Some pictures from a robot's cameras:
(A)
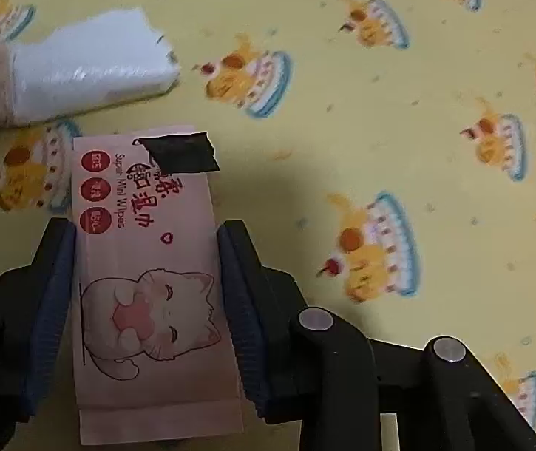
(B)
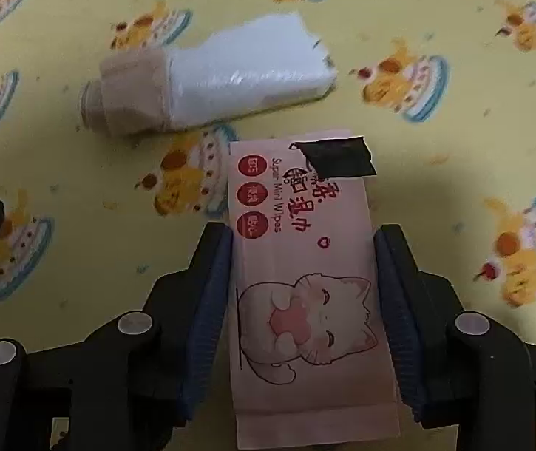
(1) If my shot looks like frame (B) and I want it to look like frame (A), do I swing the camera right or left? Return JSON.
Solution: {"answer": "right"}
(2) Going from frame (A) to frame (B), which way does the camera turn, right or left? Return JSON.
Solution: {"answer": "left"}
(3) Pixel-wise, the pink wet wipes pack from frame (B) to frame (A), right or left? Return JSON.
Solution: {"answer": "left"}
